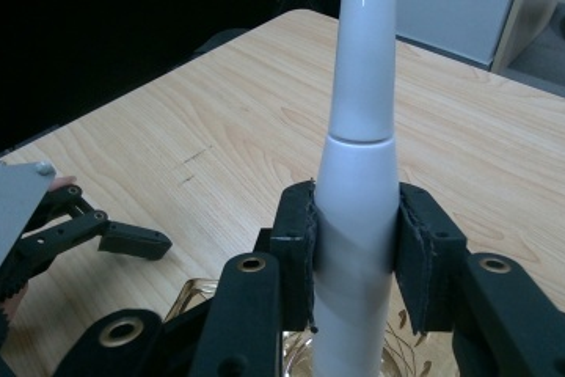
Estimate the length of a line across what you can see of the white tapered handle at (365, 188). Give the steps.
True span ≈ 2.1 cm
Edges: (316, 187), (399, 189)
Span in the image = √((399 - 316)² + (189 - 187)²) = 83 px
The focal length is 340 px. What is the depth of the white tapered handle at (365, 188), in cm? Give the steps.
Depth = focal length × true span / span in the image = 340 × 2.1 / 83 = 8.6 cm
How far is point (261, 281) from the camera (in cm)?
6.5
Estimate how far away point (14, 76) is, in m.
1.026
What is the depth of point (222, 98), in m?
0.361
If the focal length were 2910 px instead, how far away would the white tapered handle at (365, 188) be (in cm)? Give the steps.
Depth = focal length × true span / span in the image = 2910 × 2.1 / 83 = 73.6 cm
